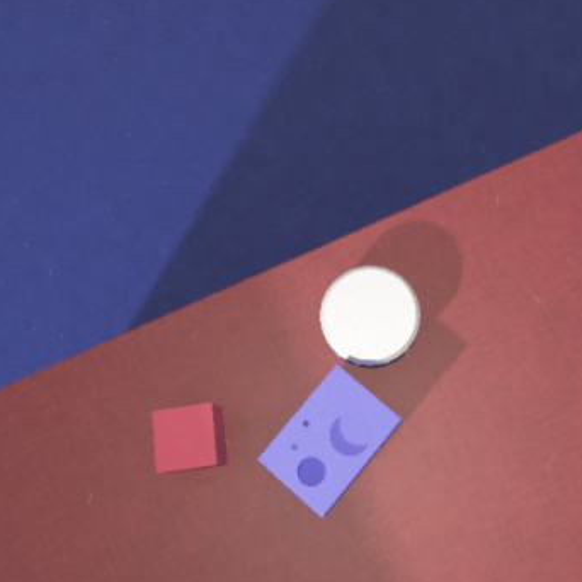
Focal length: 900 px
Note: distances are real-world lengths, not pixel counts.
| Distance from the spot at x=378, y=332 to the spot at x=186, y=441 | 181 mm |
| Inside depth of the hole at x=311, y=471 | 13 mm |
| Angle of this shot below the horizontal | 77 deg |
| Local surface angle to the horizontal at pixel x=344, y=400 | 0 deg |
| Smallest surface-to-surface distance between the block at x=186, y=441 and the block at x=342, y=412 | 33 mm |
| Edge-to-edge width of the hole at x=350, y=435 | 33 mm |
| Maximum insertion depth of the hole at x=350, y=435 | 6 mm |
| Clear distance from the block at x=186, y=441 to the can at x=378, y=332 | 107 mm |
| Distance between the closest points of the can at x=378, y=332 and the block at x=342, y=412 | 9 mm |
